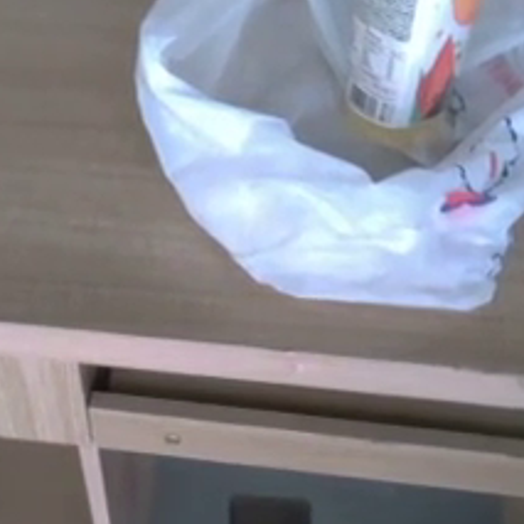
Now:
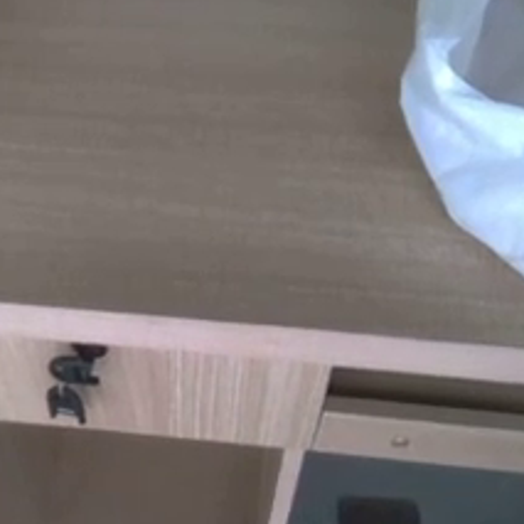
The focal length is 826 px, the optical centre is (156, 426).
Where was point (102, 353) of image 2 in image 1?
out of view
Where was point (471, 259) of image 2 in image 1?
[207, 256]
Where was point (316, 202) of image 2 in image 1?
[68, 200]
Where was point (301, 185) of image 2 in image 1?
[57, 183]
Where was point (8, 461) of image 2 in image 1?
out of view
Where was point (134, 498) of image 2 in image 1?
[12, 495]
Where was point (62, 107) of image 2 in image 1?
out of view
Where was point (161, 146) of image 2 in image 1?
out of view
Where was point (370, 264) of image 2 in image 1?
[106, 260]
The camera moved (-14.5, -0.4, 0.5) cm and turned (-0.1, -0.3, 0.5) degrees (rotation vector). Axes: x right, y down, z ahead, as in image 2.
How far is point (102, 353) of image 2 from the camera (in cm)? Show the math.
Match in image 1: out of view, so can't triangulate
Depth by eye ≈ 48.5 cm
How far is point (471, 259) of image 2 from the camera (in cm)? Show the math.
Match in image 1: (207, 256)
Lens distortion: small
Without the rotation = (207, 256) rotated by (0.1, 0.3, -0.5) degrees = (210, 254)
Shift in x = 210 - 471 = -261 px
Pixels from centre = 210 - 156 = 54 px
Depth = (focal length * move right - pixels from centre * move ahead) / shift = (826 * (-14.5) - 54 * 0.5) / (-261) = (-11977 - 27) / (-261) = -12004 / (-261) = 46.0 cm
